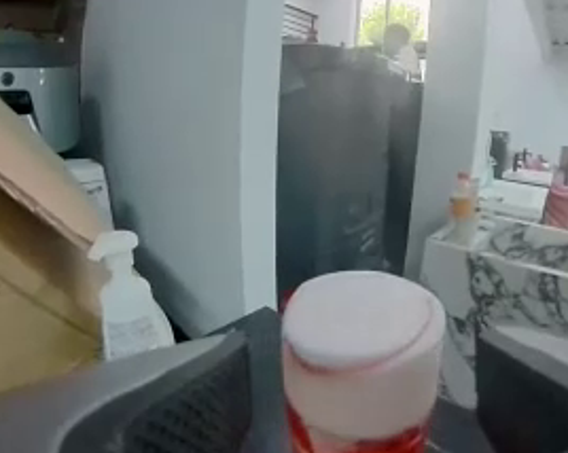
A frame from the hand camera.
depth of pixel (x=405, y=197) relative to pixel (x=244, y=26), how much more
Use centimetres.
82.7 cm

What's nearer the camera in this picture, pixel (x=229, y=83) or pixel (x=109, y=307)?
Pixel (x=109, y=307)

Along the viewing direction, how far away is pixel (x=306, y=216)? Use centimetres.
94.1 cm

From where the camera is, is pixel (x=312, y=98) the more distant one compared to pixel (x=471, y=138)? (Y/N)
N

